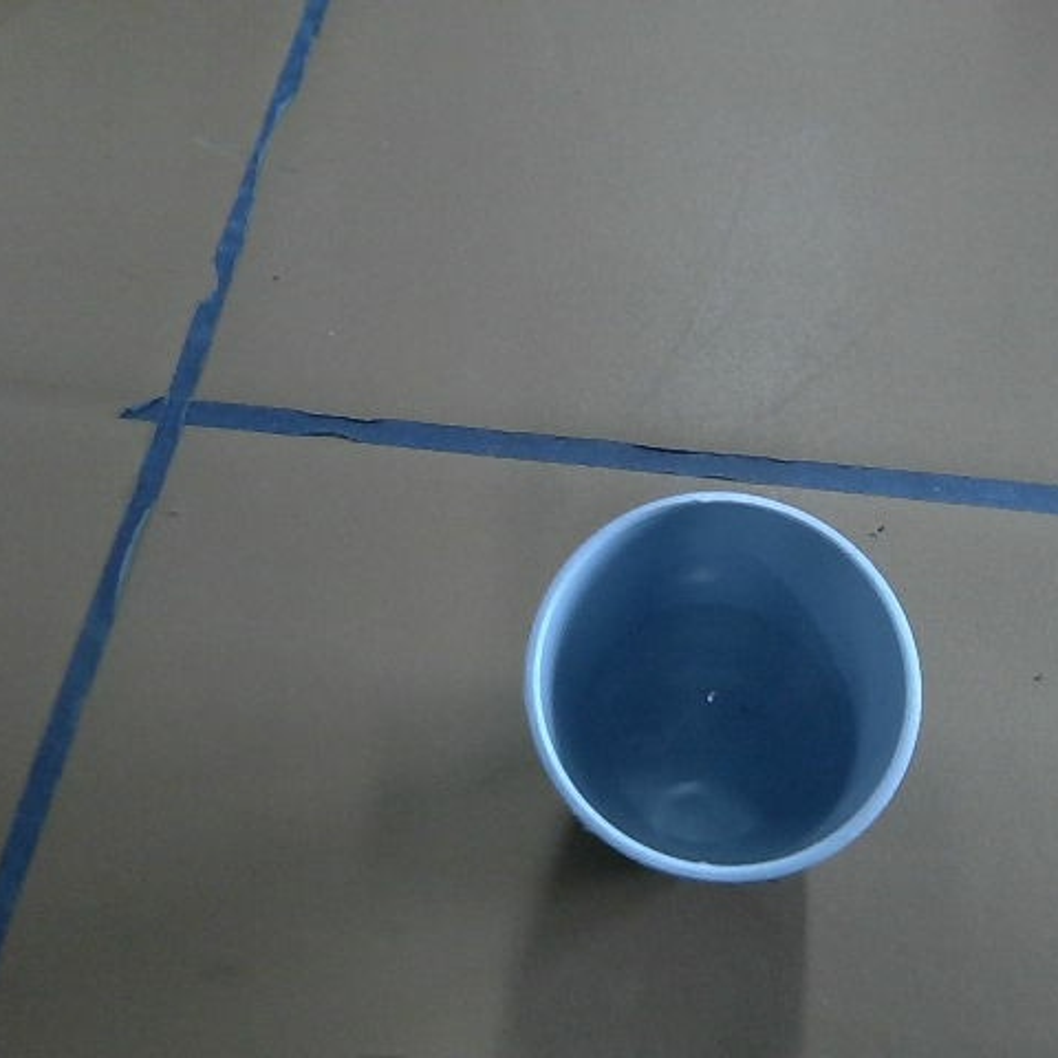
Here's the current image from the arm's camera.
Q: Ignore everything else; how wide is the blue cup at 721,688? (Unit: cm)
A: Close to 7.9 centimeters.
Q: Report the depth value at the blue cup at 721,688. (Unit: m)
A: About 0.292 meters.
